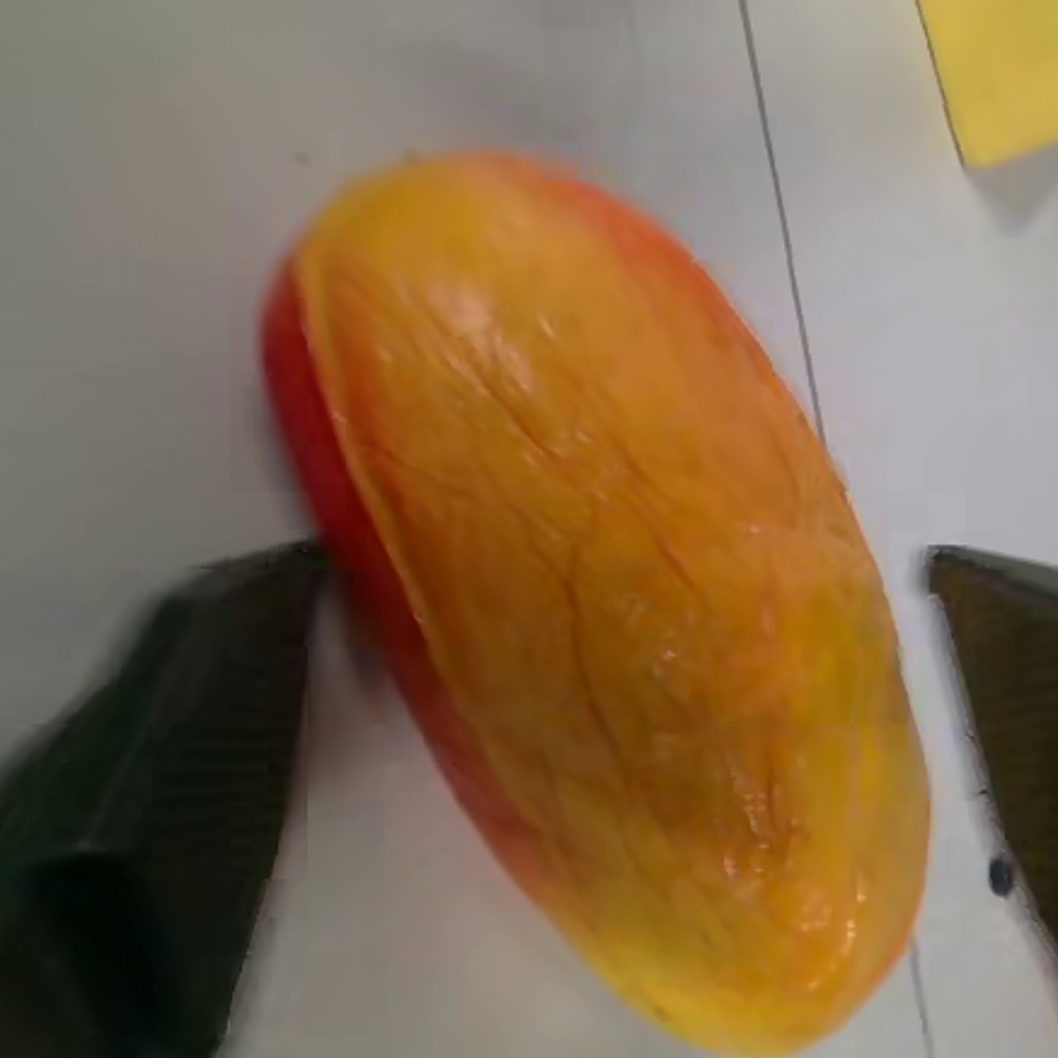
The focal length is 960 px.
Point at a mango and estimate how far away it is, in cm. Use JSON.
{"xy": [591, 531], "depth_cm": 8.0}
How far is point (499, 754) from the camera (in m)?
0.086
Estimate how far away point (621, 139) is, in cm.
15.5
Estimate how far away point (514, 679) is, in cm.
8.4
